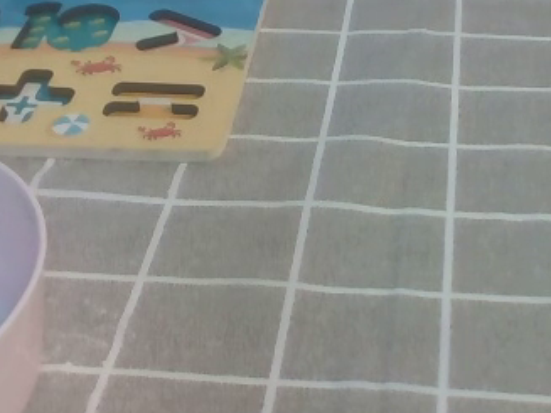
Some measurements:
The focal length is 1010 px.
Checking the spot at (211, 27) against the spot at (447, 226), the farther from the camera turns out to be the spot at (211, 27).
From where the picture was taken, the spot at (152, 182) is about 38.0 cm away.
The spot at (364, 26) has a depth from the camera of 45.3 cm.
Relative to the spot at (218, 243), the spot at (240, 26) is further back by 10.4 cm.
